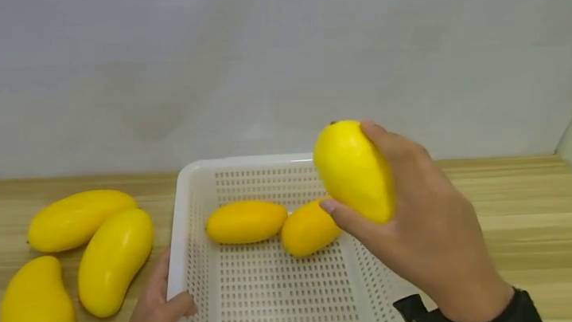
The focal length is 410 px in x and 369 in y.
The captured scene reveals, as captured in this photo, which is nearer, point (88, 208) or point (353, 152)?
point (353, 152)

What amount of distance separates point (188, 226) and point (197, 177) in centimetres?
7.8

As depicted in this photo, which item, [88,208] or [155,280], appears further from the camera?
[88,208]

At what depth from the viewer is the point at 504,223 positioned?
64.7 centimetres

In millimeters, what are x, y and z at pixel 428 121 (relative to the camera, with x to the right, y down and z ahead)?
(225, -71, 686)

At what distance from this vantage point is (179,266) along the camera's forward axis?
45.7 cm

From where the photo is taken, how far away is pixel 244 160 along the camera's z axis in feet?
1.885

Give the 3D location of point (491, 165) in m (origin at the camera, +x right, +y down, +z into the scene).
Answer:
(0.340, 0.006, 0.737)

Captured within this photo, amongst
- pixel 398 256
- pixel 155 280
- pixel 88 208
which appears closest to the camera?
pixel 398 256

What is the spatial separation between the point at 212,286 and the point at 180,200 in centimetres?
13.2

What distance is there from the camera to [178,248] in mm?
470

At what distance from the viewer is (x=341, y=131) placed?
0.375 metres

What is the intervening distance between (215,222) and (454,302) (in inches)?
12.43

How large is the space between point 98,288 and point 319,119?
41.7 cm

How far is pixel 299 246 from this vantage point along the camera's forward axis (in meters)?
0.572

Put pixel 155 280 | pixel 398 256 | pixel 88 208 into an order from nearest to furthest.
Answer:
pixel 398 256, pixel 155 280, pixel 88 208

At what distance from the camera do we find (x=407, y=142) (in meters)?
0.372

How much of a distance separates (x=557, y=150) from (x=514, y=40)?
258 mm

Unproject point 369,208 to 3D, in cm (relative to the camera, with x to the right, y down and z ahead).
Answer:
(6.9, 4.4, 35.9)

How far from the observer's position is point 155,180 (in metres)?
0.676

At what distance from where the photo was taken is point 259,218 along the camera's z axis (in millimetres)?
567

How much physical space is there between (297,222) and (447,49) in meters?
0.342

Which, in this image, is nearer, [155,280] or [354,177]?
[354,177]
